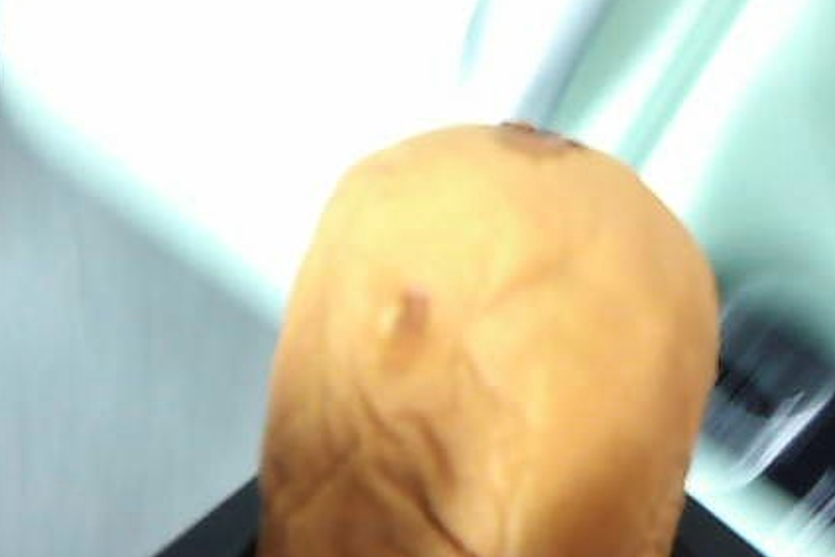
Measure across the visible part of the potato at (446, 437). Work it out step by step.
Real size ≈ 4.1 cm
Endpoints: (266, 431), (691, 447)
Apparent size = √((691 - 266)² + (447 - 431)²) = 425 px
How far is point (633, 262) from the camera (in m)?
0.08
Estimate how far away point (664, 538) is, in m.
0.09
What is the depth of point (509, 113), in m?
0.22
